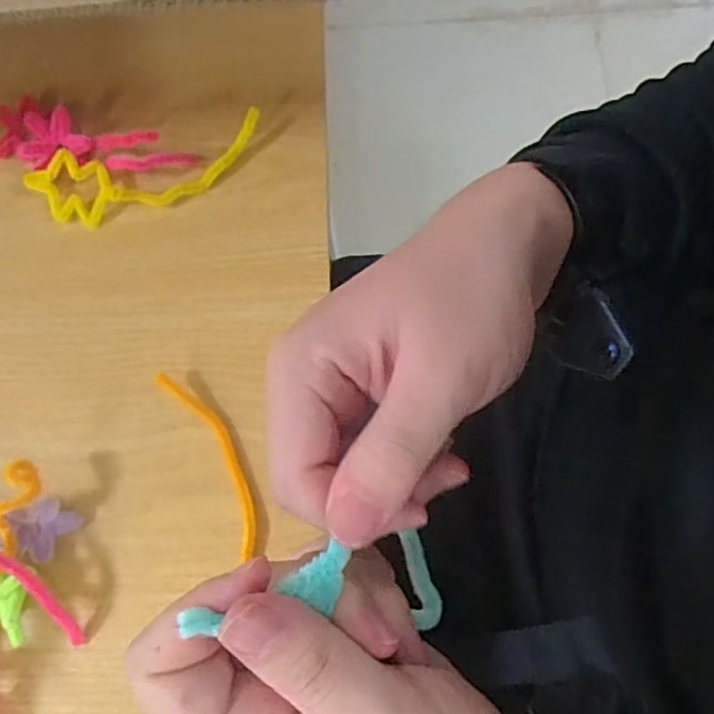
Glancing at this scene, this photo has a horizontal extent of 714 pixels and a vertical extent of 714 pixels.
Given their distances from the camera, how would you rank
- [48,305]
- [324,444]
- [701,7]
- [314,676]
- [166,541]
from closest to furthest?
1. [314,676]
2. [324,444]
3. [166,541]
4. [48,305]
5. [701,7]

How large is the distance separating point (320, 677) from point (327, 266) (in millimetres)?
247

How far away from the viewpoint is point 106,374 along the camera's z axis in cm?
35.5

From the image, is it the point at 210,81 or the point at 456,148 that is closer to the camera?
the point at 210,81

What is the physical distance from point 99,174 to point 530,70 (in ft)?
4.278

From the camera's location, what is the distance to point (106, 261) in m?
0.371

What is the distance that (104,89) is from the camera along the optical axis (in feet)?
1.298

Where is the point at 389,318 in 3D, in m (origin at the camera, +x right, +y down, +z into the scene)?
(0.010, -0.011, 0.184)

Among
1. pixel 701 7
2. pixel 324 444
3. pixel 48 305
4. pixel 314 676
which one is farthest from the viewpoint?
pixel 701 7

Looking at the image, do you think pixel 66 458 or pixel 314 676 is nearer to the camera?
pixel 314 676

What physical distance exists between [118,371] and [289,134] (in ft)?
0.580

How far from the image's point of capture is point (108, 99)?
398 millimetres

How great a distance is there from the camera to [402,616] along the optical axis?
0.182m

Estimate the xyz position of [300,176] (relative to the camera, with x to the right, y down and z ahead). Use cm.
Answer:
(-3.4, -11.0, 37.7)

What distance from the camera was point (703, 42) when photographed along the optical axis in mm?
1425

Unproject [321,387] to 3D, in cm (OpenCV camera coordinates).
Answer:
(-1.0, 0.9, 17.9)

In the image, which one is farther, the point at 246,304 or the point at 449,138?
the point at 449,138

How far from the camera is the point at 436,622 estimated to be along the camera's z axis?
0.690 ft

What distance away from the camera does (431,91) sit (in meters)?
1.466

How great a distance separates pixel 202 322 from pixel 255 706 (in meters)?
0.236

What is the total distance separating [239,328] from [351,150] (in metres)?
1.302

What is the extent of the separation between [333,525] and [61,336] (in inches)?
10.33

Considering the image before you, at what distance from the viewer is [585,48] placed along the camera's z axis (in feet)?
4.544
